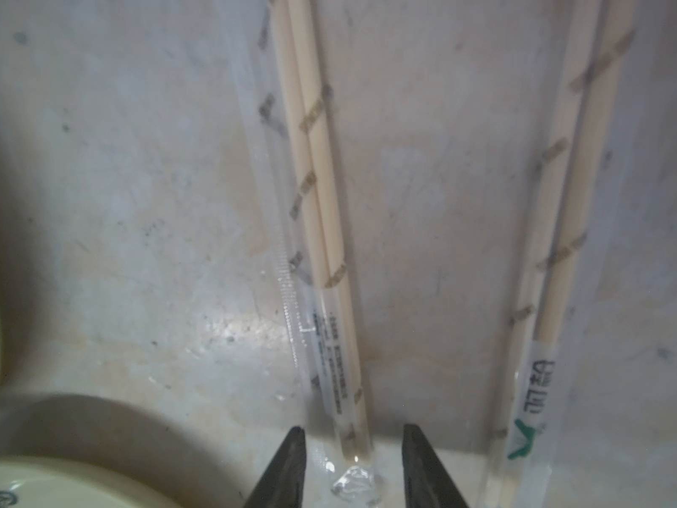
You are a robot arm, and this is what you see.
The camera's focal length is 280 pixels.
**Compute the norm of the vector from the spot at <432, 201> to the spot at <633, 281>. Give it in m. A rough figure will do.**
0.05

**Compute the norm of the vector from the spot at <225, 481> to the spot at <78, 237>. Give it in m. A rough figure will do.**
0.09

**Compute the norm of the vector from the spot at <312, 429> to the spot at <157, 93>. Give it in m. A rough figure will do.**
0.10

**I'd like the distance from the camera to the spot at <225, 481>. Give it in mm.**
106

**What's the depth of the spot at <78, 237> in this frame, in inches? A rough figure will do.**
4

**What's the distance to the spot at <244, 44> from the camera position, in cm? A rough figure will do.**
7

